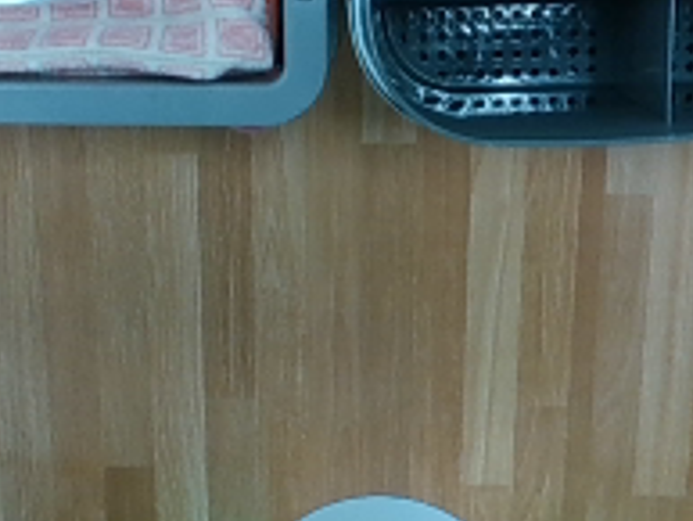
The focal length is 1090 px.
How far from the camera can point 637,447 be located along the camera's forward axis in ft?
1.904

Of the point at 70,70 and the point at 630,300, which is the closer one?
the point at 70,70

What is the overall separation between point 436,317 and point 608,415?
0.105 metres

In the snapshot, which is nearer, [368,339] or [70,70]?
[70,70]

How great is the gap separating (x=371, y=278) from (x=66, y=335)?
0.523ft

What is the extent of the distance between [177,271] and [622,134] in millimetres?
258

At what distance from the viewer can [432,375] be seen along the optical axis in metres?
0.569

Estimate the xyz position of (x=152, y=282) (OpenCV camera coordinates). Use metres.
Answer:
(-0.098, 0.011, 0.556)

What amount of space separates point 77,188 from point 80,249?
0.032 m

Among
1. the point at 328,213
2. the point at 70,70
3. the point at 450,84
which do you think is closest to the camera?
the point at 70,70

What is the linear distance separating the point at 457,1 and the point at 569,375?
0.210m

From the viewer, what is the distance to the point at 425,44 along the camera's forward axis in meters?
0.470

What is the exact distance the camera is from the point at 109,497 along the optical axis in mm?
597

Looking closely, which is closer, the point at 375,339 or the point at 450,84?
the point at 450,84

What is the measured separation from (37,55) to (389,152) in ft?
0.606

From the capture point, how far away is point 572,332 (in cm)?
55.9

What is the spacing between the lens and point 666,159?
529 mm

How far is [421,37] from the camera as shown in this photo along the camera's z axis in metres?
0.470

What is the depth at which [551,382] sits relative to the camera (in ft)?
1.867

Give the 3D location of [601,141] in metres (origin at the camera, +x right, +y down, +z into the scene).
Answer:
(0.086, -0.040, 0.370)

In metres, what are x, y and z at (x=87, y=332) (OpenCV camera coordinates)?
(-0.132, 0.037, 0.565)

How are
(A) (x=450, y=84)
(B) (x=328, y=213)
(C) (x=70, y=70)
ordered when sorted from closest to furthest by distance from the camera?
(C) (x=70, y=70) → (A) (x=450, y=84) → (B) (x=328, y=213)

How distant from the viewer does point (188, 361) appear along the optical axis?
569mm
